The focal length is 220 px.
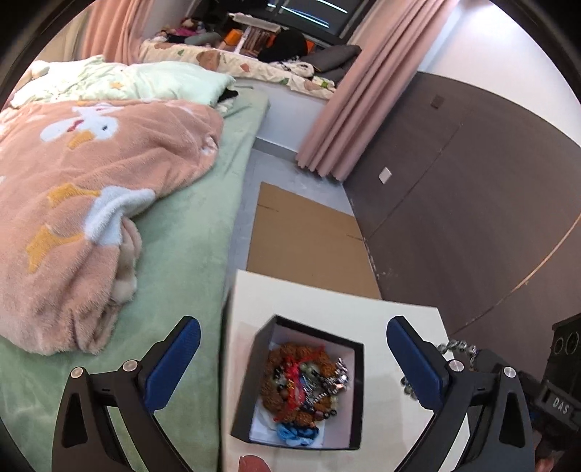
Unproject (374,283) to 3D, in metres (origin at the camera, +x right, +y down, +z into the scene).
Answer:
(0.435, 0.164, 1.123)

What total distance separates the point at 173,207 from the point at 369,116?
4.949ft

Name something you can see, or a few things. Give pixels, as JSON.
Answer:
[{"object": "black box", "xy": [262, 385]}]

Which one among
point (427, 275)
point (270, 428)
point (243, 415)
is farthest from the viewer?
point (427, 275)

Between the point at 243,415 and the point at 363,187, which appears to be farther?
the point at 363,187

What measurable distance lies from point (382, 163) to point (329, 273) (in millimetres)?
870

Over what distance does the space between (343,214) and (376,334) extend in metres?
1.228

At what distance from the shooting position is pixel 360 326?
30.9 centimetres

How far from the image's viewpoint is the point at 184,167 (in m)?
0.339

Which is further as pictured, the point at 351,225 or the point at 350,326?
the point at 351,225

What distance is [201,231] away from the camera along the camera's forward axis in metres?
0.298

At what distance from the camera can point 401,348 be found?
88mm

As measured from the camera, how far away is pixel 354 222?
1.447 metres

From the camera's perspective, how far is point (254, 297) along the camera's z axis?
266mm

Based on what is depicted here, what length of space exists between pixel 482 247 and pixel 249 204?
1080 mm

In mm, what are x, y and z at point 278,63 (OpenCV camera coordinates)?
(-100, -1386, 1204)

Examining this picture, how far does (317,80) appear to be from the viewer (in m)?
1.224

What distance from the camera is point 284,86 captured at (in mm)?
1222
